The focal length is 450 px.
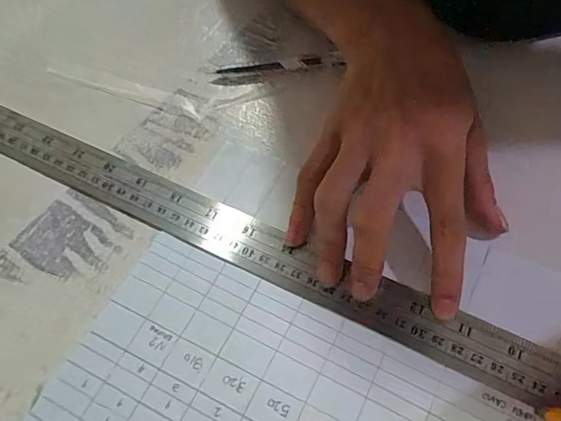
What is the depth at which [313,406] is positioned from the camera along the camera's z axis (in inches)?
8.45

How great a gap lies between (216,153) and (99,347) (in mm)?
124

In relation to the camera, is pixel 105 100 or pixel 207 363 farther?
pixel 105 100

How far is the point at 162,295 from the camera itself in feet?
0.835

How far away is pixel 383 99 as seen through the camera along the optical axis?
0.221 meters

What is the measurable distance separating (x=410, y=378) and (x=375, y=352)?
21mm

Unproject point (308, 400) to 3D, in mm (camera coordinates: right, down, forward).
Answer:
(14, 90, 216)

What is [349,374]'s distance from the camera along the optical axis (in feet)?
0.713

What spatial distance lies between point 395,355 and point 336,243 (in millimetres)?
62

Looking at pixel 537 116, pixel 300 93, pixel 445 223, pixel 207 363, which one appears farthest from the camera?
pixel 300 93

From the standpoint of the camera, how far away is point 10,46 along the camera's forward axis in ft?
1.179

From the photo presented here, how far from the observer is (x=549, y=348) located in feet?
0.663

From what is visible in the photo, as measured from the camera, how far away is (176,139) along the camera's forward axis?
0.302m

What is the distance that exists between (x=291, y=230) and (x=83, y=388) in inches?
4.96

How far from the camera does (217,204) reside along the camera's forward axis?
0.892 feet

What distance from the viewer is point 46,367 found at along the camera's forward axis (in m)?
0.249

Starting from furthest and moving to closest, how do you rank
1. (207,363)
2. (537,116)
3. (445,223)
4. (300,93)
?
(300,93) → (537,116) → (207,363) → (445,223)

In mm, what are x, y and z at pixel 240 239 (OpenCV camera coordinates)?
(-21, 16, 260)

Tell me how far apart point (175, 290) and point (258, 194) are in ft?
0.229

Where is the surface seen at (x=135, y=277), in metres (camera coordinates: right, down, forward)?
(-0.077, 0.036, 0.261)

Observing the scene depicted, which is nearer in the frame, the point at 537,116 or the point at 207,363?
the point at 207,363

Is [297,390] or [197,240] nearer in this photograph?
[297,390]

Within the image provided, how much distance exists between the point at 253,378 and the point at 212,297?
0.048 metres
